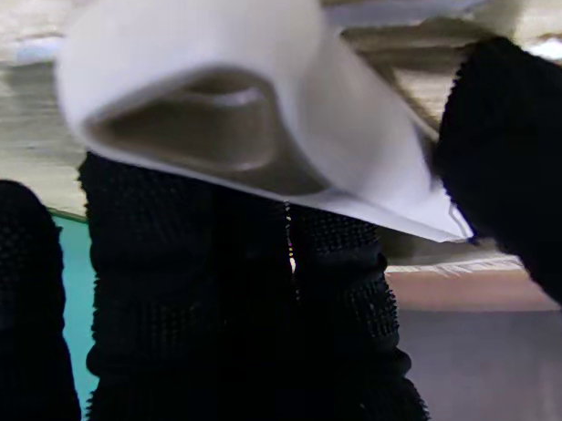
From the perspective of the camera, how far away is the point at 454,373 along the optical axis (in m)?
0.43

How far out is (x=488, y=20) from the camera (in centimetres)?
6.8

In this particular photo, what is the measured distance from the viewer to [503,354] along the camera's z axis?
43.4 centimetres

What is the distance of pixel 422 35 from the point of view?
0.07m

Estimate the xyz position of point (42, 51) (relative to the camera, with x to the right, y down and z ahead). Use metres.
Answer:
(-0.034, -0.023, 0.068)

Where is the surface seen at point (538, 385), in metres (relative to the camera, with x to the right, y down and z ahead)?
(0.209, 0.143, 0.429)

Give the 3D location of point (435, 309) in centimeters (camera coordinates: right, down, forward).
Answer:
(13.0, 8.5, 44.2)

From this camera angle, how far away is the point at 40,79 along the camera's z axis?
7.6 cm

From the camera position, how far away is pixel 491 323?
1.445 ft

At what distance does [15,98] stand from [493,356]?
0.44m

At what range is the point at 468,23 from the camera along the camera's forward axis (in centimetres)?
6.8

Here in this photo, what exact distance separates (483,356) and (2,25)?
448mm

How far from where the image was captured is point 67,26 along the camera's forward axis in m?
0.06

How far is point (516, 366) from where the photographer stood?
0.43m

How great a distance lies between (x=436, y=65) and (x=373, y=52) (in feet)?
0.04
